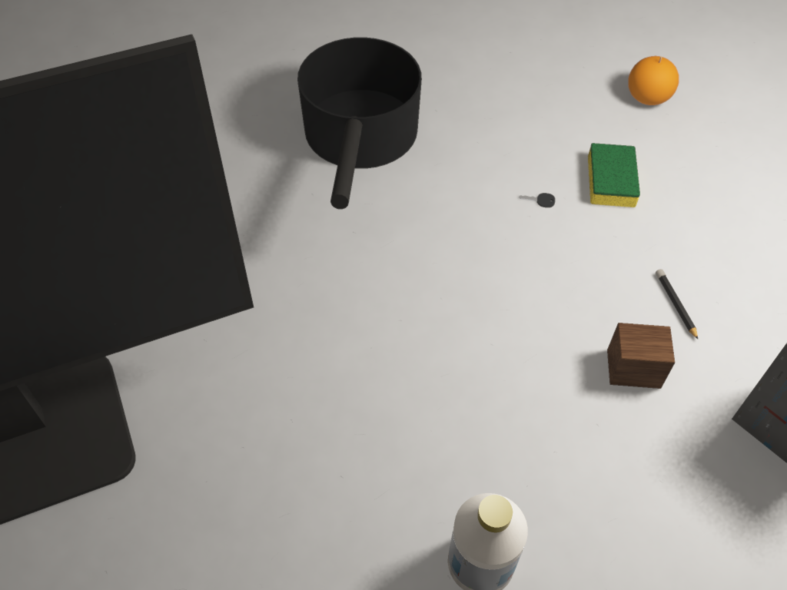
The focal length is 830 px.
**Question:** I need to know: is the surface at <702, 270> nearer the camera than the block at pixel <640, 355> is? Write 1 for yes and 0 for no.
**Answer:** 0

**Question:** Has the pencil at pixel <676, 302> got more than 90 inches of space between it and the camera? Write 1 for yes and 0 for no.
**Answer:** 0

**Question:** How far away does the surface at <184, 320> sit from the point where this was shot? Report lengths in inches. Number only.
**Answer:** 33.8

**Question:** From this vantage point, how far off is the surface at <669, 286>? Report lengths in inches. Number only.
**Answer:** 41.0

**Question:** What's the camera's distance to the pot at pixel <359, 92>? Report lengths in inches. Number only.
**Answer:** 49.5

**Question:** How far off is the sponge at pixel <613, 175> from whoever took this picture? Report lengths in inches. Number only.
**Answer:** 44.5

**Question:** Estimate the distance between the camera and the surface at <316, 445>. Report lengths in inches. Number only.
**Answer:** 36.3

